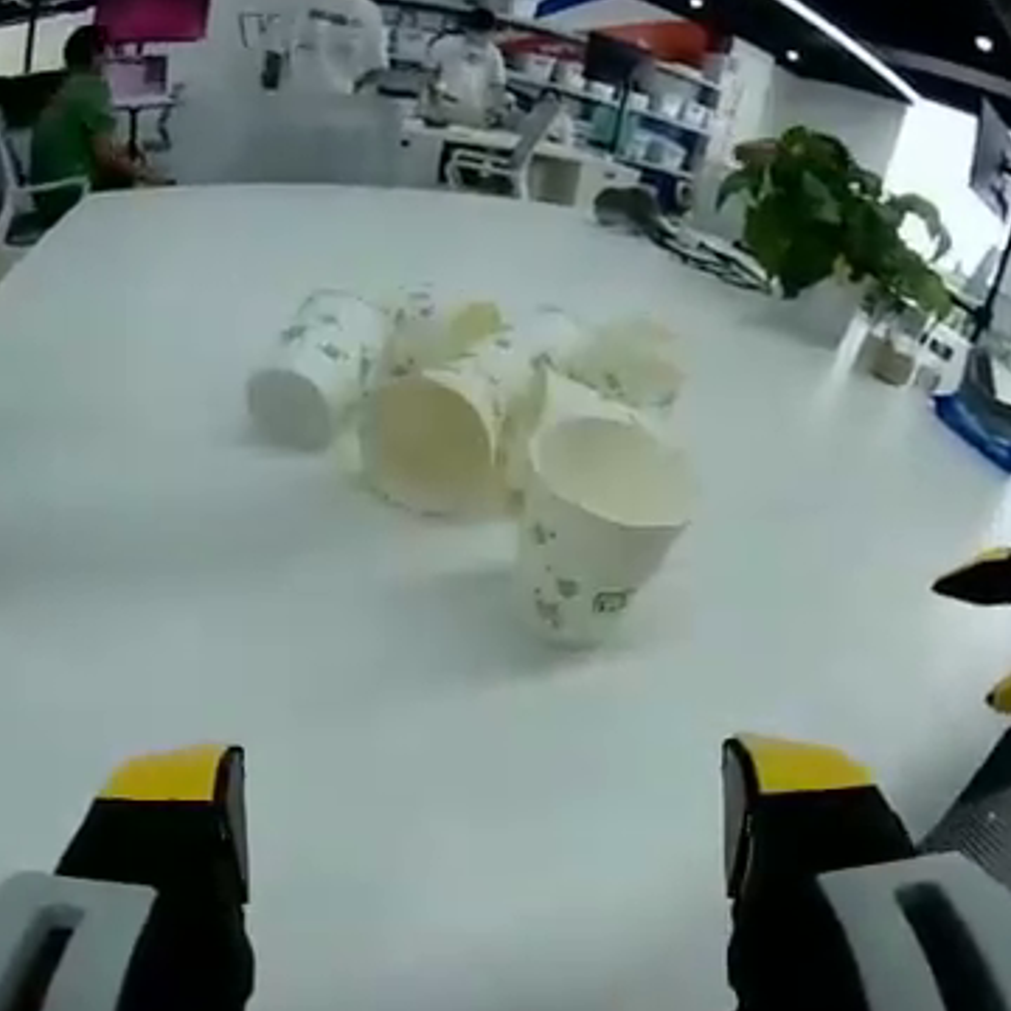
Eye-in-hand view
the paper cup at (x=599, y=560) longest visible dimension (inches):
3.9
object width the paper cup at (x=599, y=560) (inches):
2.3
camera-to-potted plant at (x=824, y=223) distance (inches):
26.2
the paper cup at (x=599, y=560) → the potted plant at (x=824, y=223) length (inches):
28.5
